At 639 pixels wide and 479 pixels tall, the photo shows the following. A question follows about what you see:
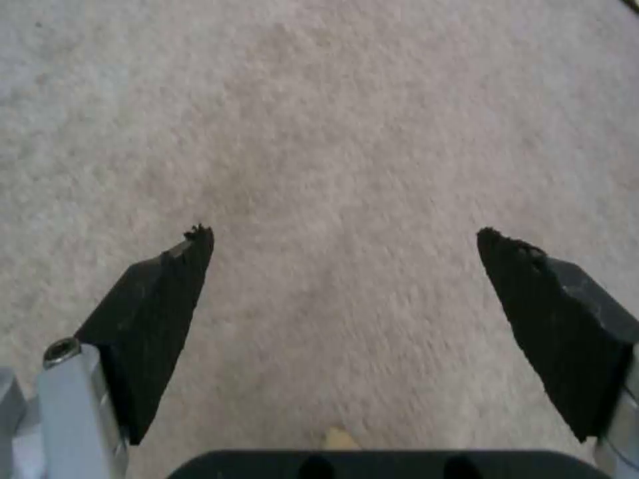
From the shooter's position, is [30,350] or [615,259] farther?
[615,259]

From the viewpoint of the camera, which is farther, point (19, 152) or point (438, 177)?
point (438, 177)

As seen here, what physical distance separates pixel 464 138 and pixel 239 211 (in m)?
0.196

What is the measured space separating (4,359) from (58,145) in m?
0.098

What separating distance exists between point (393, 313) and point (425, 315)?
0.078ft

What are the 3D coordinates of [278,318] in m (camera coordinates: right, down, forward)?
(-0.026, 0.035, 0.198)

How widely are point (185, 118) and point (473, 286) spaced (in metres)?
0.224

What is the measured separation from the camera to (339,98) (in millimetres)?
263

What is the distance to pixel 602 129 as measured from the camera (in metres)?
0.325

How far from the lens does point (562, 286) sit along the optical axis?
84 millimetres

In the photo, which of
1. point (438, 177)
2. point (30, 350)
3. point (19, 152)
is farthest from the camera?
point (438, 177)

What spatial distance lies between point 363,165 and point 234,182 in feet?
0.315

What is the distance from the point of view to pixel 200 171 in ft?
0.711

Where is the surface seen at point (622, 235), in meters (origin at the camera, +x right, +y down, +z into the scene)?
(0.264, -0.003, 0.285)

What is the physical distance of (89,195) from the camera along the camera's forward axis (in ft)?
0.643

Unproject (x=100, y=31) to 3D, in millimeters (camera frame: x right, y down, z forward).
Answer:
(-160, -114, 234)

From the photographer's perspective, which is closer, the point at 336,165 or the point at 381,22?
the point at 336,165

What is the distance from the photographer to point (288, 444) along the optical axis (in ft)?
0.584

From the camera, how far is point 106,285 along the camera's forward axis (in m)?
0.183

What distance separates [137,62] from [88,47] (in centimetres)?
3.3

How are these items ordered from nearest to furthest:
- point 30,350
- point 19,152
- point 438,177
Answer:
point 30,350 < point 19,152 < point 438,177

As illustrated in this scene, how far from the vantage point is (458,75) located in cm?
30.3

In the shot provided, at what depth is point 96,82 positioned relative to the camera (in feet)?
0.723
